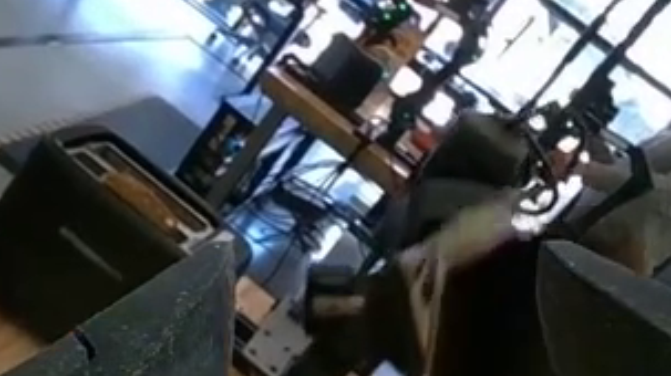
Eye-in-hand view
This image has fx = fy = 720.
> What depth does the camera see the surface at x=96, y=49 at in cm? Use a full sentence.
In camera coordinates, the surface at x=96, y=49 has a depth of 394 cm.
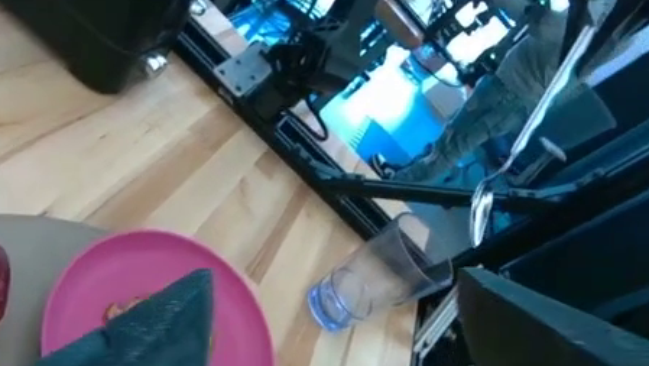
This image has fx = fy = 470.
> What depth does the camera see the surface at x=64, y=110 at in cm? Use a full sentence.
In camera coordinates, the surface at x=64, y=110 has a depth of 44 cm.
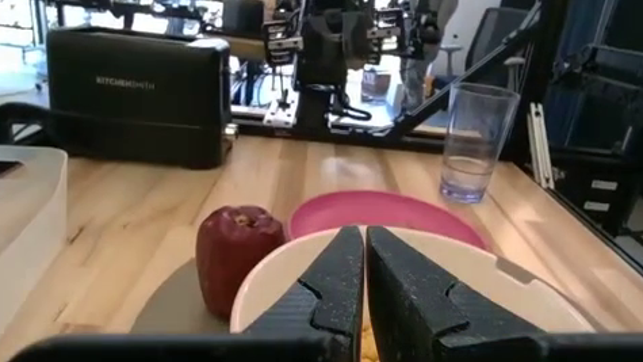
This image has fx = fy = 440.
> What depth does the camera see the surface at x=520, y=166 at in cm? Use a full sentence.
In camera coordinates, the surface at x=520, y=166 has a depth of 79 cm.
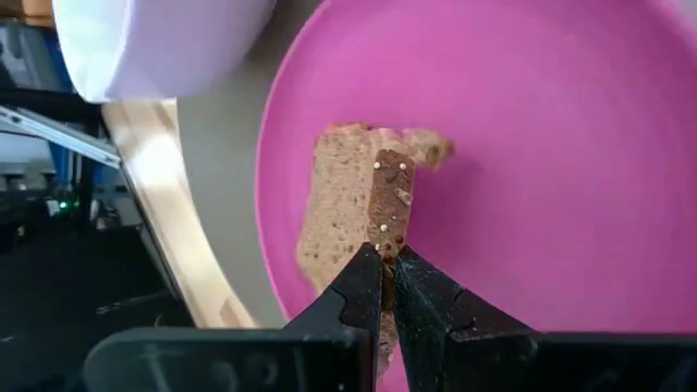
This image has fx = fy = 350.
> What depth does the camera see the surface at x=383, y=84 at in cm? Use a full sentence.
In camera coordinates, the surface at x=383, y=84 has a depth of 17 cm.
